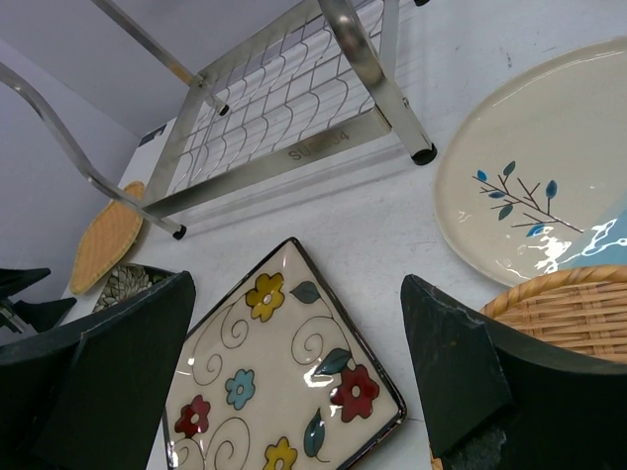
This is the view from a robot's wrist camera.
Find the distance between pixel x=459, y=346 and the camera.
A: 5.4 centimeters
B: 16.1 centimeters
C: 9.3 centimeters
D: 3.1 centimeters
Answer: C
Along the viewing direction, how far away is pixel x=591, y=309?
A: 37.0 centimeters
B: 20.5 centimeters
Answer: B
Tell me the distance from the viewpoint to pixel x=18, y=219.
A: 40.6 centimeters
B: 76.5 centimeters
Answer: B
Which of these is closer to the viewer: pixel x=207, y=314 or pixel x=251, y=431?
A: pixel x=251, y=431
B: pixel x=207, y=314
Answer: A
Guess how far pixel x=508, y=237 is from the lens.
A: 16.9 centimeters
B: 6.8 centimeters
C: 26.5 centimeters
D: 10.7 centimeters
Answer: C
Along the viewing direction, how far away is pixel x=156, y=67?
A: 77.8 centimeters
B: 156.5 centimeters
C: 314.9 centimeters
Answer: A
